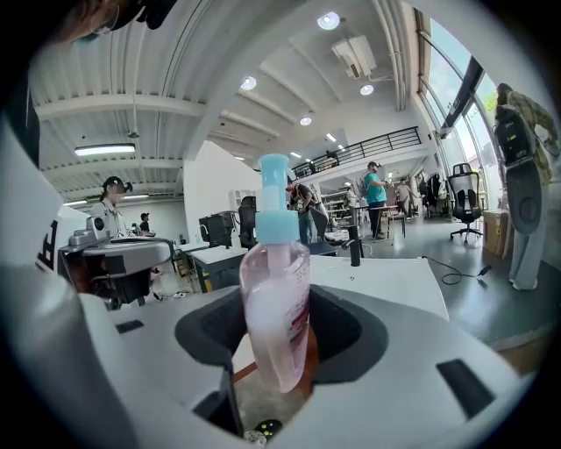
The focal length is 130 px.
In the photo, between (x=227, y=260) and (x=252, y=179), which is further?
(x=252, y=179)

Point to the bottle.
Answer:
(276, 324)

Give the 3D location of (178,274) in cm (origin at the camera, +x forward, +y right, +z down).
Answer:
(272.8, -253.6, 132.8)

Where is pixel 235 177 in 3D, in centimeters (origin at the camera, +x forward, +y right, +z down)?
(409.0, -143.1, -146.3)

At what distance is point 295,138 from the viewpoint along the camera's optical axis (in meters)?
6.78

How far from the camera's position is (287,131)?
689.8cm

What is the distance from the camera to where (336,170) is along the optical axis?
18.538ft

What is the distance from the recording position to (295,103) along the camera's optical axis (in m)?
4.94

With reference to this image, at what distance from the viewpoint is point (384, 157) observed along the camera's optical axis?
4.14m

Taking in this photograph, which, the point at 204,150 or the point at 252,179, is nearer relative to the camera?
the point at 204,150

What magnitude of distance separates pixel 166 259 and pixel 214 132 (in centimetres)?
806.3

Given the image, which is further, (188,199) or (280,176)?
(188,199)

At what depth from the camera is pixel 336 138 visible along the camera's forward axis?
5.76 m

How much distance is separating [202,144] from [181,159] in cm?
118.0

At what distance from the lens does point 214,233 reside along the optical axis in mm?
2594

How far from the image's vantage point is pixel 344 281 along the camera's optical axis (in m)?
0.48

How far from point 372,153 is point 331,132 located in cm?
226.5

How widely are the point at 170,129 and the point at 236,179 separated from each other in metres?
2.55
